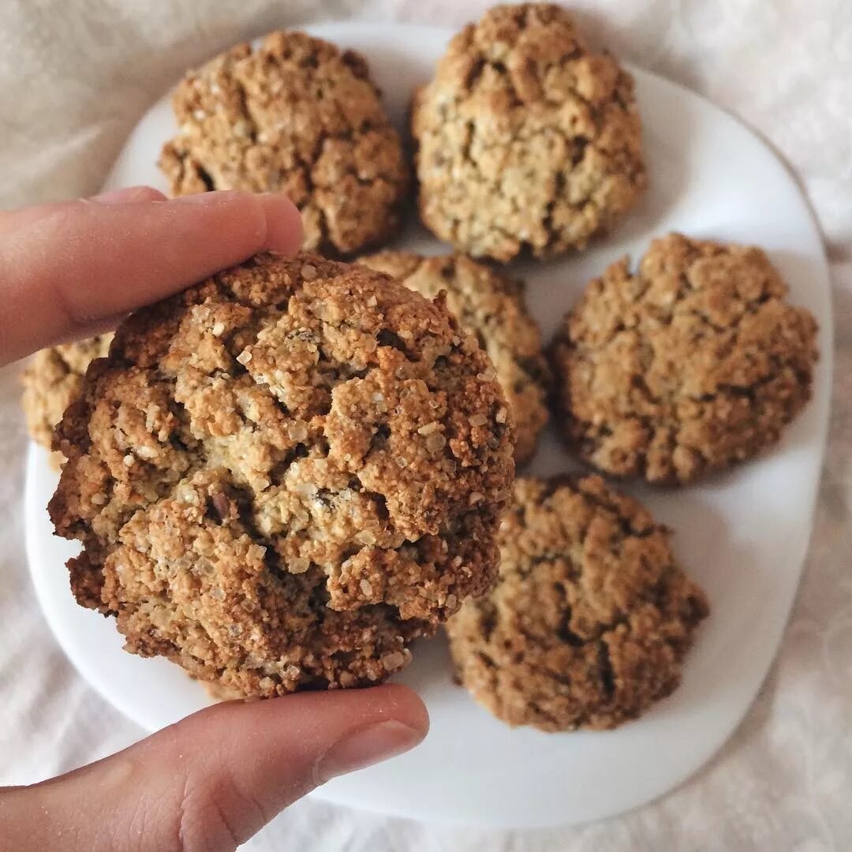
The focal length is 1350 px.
Prompt: Can you tell me whether the white ceramic plate or the round cookie seen at 285,476 is closer to the camera? Format: JSON
Response: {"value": "round cookie"}

Prompt: how wide is the white ceramic plate, more than 9cm? Format: JSON
Response: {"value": true}

Prompt: Would you mind estimating how wide the round cookie seen at 285,476 is (cm)? Format: JSON
Response: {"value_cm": 7.1}

